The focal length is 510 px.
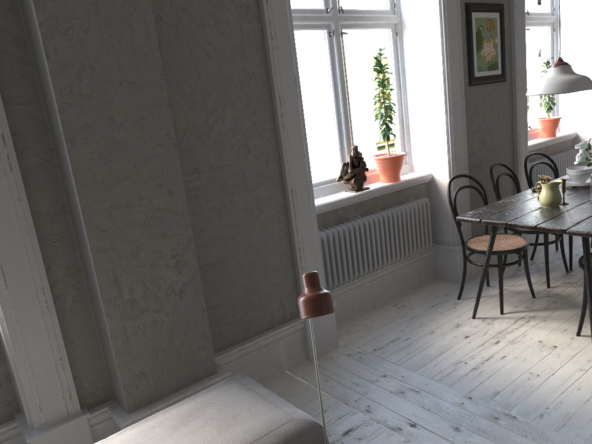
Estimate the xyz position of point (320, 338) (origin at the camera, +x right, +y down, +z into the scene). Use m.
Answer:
(0.02, 0.74, 3.24)

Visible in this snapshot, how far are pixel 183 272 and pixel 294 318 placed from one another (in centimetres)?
95

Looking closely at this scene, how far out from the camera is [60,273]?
2.28 m

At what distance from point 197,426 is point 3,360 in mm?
1132

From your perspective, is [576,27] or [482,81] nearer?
[482,81]

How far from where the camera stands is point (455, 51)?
383 cm

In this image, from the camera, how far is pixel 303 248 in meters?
3.10

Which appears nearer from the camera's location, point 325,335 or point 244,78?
point 244,78

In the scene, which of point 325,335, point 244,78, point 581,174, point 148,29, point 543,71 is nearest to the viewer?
point 148,29

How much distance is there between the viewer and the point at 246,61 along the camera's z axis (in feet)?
9.05

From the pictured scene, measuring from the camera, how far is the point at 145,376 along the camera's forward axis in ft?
7.79

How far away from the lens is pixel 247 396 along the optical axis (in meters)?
2.04

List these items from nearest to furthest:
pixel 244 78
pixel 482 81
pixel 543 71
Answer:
1. pixel 244 78
2. pixel 482 81
3. pixel 543 71

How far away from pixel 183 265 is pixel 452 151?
7.81ft

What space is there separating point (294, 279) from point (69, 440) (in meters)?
1.42

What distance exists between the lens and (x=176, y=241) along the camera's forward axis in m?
2.40

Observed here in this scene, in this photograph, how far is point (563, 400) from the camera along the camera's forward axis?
2.53 m

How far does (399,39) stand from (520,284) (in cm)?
214

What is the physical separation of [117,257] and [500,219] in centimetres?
222

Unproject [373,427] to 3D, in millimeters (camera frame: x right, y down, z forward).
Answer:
(272, 1005, 2503)

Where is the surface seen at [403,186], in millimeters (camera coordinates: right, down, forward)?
(656, -272, 3920)

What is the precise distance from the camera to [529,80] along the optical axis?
12.0 meters

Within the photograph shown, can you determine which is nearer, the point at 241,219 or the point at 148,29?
the point at 148,29
